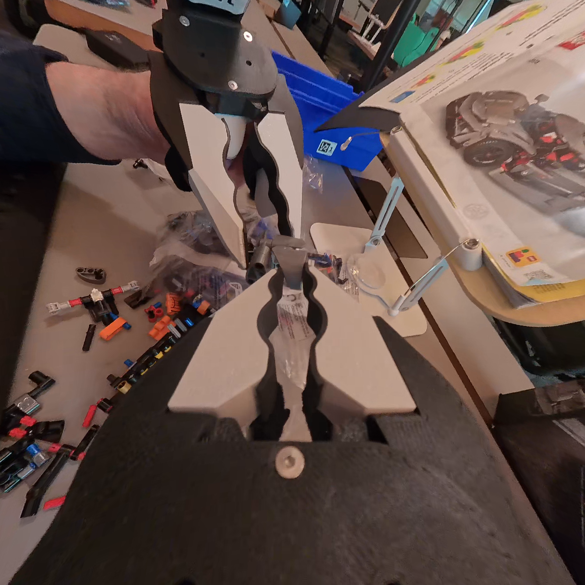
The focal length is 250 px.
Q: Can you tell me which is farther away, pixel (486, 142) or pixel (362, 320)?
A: pixel (486, 142)
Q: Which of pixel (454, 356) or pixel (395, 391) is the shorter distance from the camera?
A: pixel (395, 391)
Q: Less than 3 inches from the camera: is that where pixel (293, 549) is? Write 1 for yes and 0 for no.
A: 1
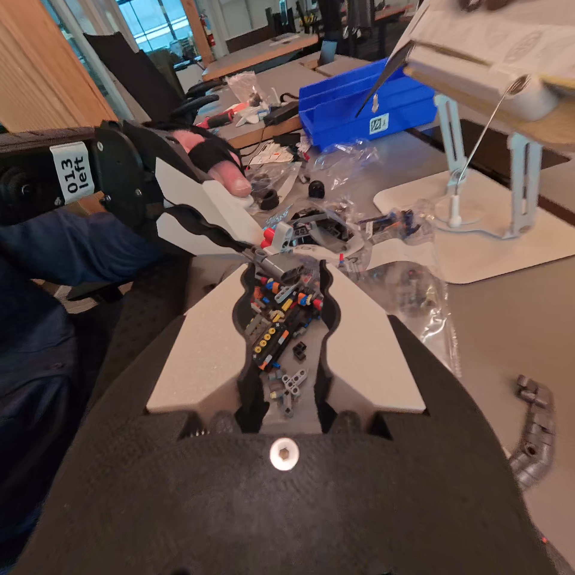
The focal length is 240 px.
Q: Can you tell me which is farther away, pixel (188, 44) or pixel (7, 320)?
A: pixel (188, 44)
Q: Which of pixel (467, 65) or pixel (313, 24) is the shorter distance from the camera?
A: pixel (467, 65)
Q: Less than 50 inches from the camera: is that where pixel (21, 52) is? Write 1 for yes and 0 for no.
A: 1
